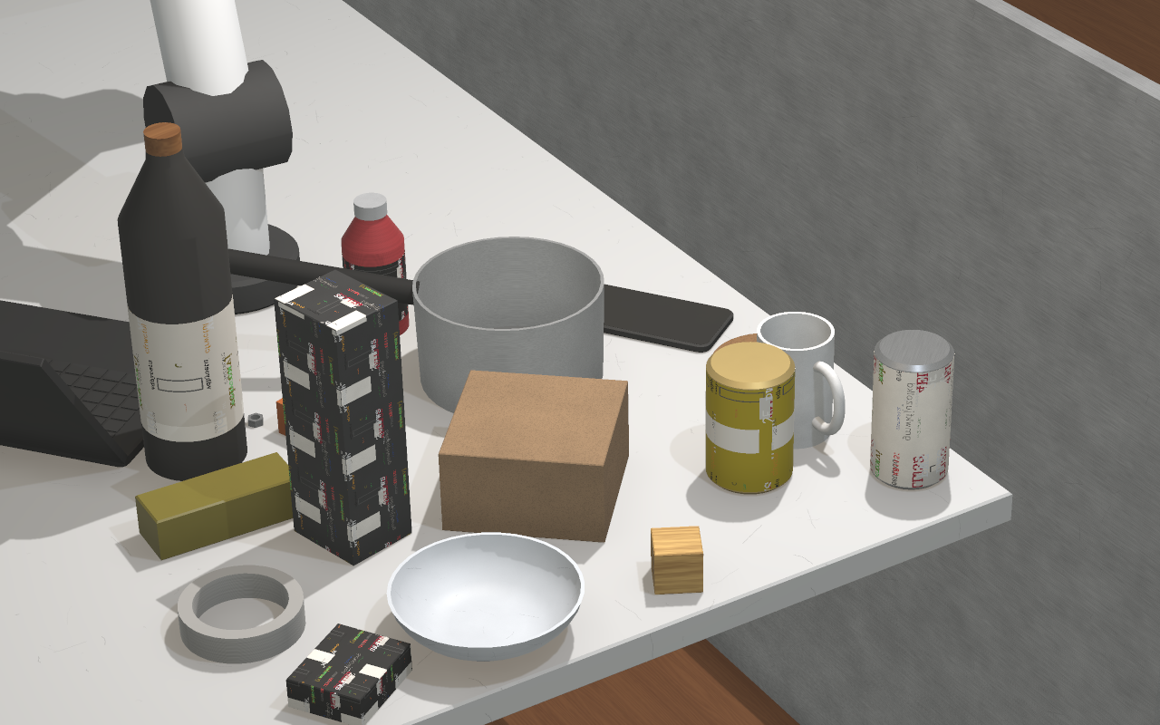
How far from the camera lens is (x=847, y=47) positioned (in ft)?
9.006

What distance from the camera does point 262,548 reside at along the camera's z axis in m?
2.346

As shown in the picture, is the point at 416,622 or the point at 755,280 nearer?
the point at 416,622

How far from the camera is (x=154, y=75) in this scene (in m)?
3.134

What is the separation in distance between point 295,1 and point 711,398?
1.121 meters

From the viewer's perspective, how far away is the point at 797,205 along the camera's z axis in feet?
9.544

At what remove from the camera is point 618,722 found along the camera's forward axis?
3234mm

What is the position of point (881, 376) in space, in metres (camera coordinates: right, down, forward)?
(0.249, 0.012, 2.357)

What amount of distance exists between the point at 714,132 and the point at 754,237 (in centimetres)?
11.9

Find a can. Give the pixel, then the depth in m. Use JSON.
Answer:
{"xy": [749, 417], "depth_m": 2.355}

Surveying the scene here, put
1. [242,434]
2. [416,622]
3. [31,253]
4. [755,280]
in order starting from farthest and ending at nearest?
[755,280], [31,253], [242,434], [416,622]

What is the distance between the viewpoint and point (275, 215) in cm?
284.8

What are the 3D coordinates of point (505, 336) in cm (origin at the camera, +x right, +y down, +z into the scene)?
(-6.4, -2.2, 245.7)

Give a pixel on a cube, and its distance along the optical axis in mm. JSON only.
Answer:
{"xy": [677, 560], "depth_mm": 2261}

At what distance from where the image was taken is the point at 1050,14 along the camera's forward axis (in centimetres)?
487.5

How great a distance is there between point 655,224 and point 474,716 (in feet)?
3.620

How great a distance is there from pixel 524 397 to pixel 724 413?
0.170m

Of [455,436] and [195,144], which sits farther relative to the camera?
[195,144]

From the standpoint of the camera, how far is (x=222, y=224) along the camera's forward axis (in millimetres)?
2347
